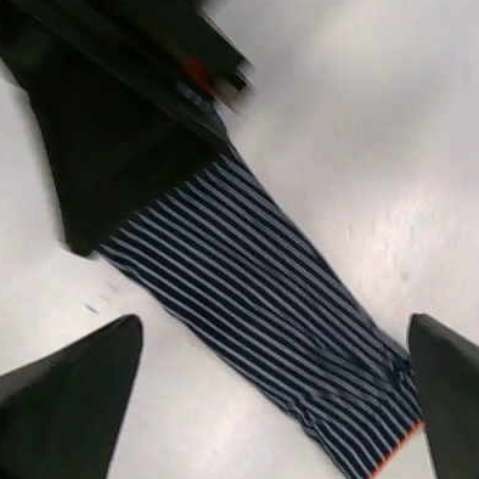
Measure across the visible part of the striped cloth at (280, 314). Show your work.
True size ≈ 8.8 cm
Opposite edges: (233, 366), (326, 265)
Size in the image = √((326 - 233)² + (366 - 265)²) = 137 px
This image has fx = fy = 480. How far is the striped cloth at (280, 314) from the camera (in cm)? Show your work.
Distance = focal length × true size / size in the image = 480 × 8.8 / 137 = 30.8 cm
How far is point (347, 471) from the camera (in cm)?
31.6
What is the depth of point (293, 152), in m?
0.307
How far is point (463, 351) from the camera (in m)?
0.111
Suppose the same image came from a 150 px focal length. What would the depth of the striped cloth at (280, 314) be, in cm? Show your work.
Distance = focal length × true size / size in the image = 150 × 8.8 / 137 = 9.6 cm
